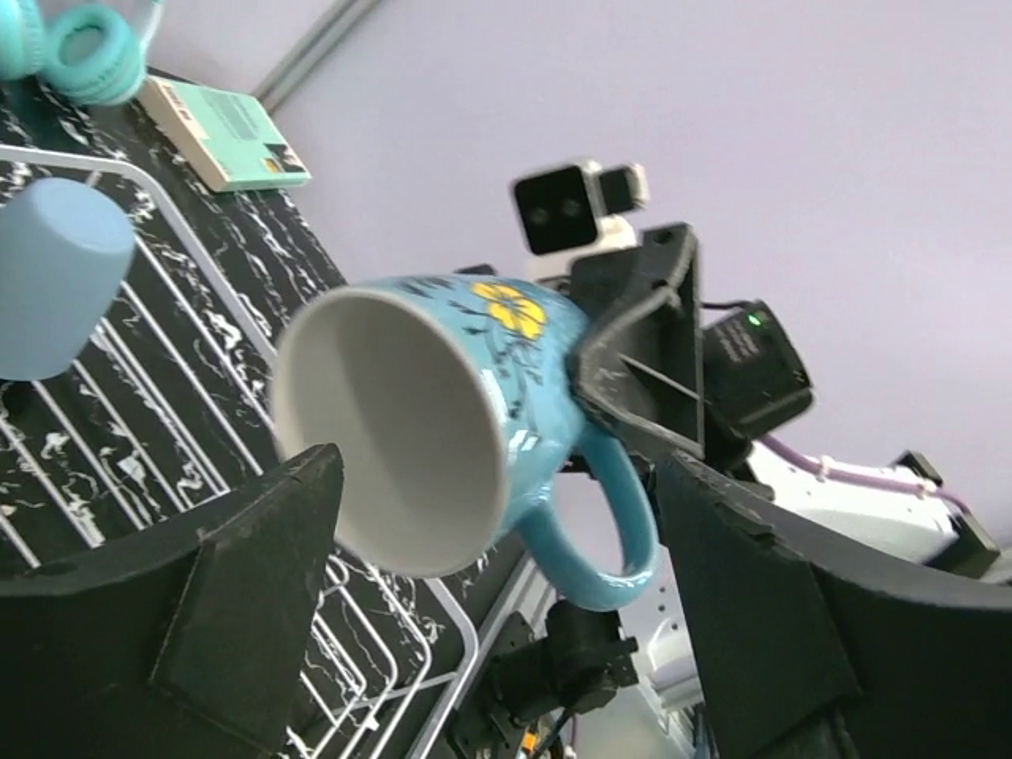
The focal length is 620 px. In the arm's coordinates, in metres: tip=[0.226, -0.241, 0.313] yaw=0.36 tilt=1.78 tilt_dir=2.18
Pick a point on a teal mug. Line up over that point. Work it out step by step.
Teal mug: pixel (434, 378)
Where the gripper would land: (500, 465)
Gap right in the image ≈ -0.022 m
Gap up in the image ≈ 0.016 m
Image right, in the arm's axes = (cos(yaw), sin(yaw)) = (cos(0.36), sin(0.36)) = (0.936, 0.352)
Image up, in the arm's axes = (-sin(yaw), cos(yaw)) = (-0.352, 0.936)
Move = gap right * image right + gap up * image up = -0.022 * (0.936, 0.352) + 0.016 * (-0.352, 0.936) = (-0.026, 0.007) m
Target = tip + move = (0.226, -0.241) + (-0.026, 0.007) = (0.200, -0.234) m
Distance to move = sqrt((-0.026)^2 + 0.007^2) = 0.027 m
Lined up to begin with (within 0.02 m)? 0.027 >= 0.02, so no
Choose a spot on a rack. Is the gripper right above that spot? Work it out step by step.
Rack: pixel (143, 490)
Where the gripper would land: (500, 465)
Gap right in the image ≈ -0.019 m
Gap up in the image ≈ 0.199 m (as if seen from straight overhead; perspective puts the point's pixel below the landing spot)
Image right, in the arm's axes = (cos(yaw), sin(yaw)) = (cos(0.36), sin(0.36)) = (0.936, 0.352)
Image up, in the arm's axes = (-sin(yaw), cos(yaw)) = (-0.352, 0.936)
Move = gap right * image right + gap up * image up = -0.019 * (0.936, 0.352) + 0.199 * (-0.352, 0.936) = (-0.088, 0.180) m
Target = tip + move = (0.226, -0.241) + (-0.088, 0.180) = (0.138, -0.061) m
Distance to move = sqrt((-0.088)^2 + 0.180^2) = 0.200 m
Lined up (within 0.02 m)? 0.200 >= 0.02, so no
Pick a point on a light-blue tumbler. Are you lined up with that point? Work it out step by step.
Light-blue tumbler: pixel (68, 244)
Where the gripper would land: (500, 465)
Gap right in the image ≈ -0.140 m
Gap up in the image ≈ 0.188 m
Image right, in the arm's axes = (cos(yaw), sin(yaw)) = (cos(0.36), sin(0.36)) = (0.936, 0.352)
Image up, in the arm's axes = (-sin(yaw), cos(yaw)) = (-0.352, 0.936)
Move = gap right * image right + gap up * image up = -0.140 * (0.936, 0.352) + 0.188 * (-0.352, 0.936) = (-0.197, 0.127) m
Target = tip + move = (0.226, -0.241) + (-0.197, 0.127) = (0.029, -0.114) m
Distance to move = sqrt((-0.197)^2 + 0.127^2) = 0.234 m
Lined up (within 0.02 m)? 0.234 >= 0.02, so no
